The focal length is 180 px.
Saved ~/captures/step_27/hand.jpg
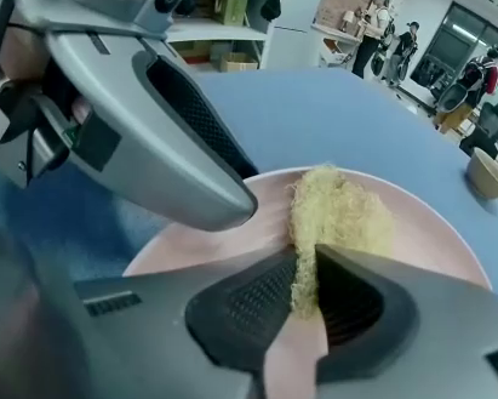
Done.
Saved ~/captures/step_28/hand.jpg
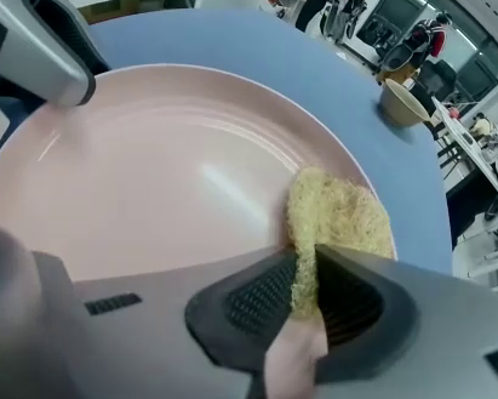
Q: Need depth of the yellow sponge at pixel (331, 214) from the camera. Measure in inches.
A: 4.4 in
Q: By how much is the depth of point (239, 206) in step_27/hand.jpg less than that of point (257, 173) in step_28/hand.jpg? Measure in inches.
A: 2.2 in
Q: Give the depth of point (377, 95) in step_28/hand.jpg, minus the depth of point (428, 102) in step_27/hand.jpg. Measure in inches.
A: -76.9 in
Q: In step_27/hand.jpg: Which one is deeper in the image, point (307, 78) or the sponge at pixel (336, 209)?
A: Point (307, 78)
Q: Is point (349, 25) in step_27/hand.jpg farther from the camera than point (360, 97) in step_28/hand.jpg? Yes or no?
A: Yes
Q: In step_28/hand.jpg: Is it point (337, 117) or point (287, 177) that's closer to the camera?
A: Point (287, 177)
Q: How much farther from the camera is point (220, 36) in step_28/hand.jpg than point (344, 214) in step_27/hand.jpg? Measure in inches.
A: 4.6 in
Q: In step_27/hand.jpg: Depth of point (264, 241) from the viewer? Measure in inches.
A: 5.0 in
